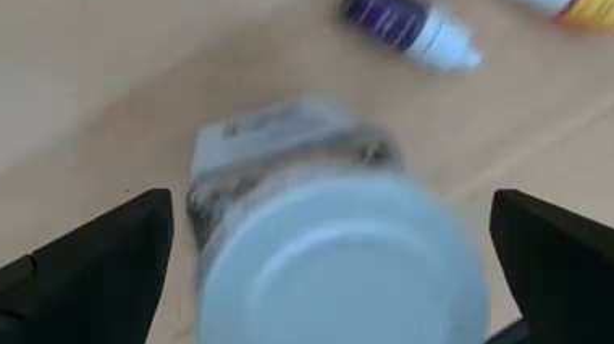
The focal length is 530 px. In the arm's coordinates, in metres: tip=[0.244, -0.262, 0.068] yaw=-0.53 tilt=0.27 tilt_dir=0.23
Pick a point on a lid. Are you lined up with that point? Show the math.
Lid: pixel (340, 291)
Spot straight below the gripper: (336, 216)
Error right in the picture ≈ -0.007 m
Error up in the picture ≈ -0.002 m
Picture right, in the arm's axes = (cos(yaw), sin(yaw)) = (cos(-0.53), sin(-0.53)) = (0.863, -0.506)
Picture up, in the arm's axes = (-sin(yaw), cos(yaw)) = (0.506, 0.863)
Move = error right × picture right + error up × picture up = -0.007 × (0.863, -0.506) + (-0.002) × (0.506, 0.863) = (-0.007, 0.002) m
Goal = tip + move = (0.244, -0.262) + (-0.007, 0.002) = (0.237, -0.260) m
Distance to move = √((-0.007)² + 0.002²) = 0.007 m
Lined up (within 0.02 m)? 0.007 < 0.02, so yes
